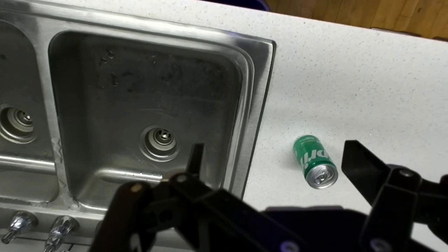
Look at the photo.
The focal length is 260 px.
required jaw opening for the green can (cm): 5
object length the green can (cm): 11
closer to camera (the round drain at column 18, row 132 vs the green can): green can
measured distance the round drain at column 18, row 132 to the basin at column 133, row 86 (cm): 37
